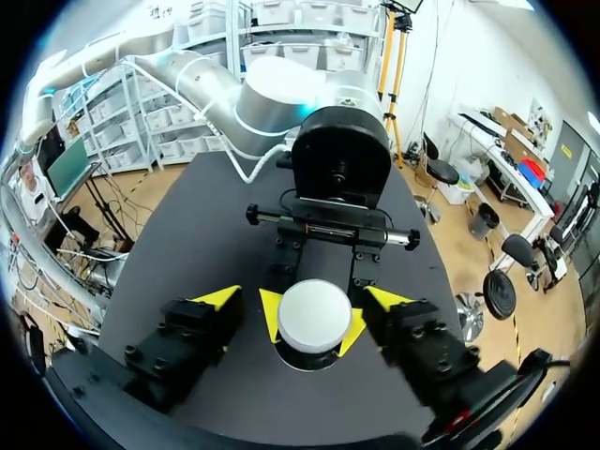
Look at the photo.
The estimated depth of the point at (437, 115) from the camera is 1755 millimetres.
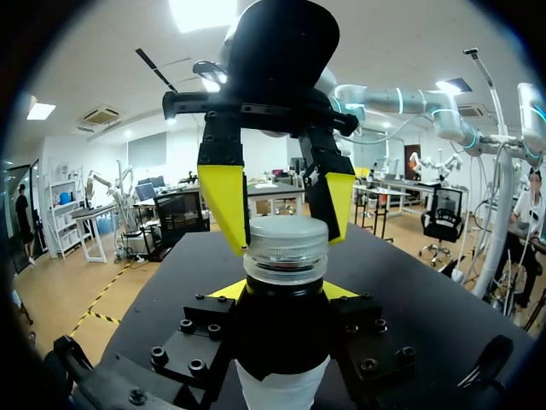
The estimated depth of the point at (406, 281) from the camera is 305 millimetres.
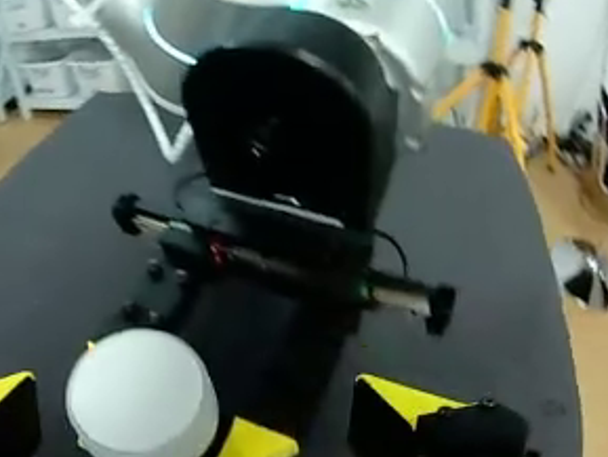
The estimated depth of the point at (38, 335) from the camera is 323 millimetres.
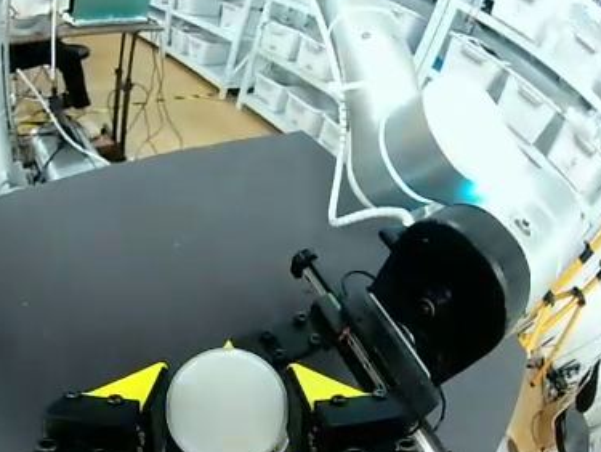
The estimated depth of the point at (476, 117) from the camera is 252 millimetres.
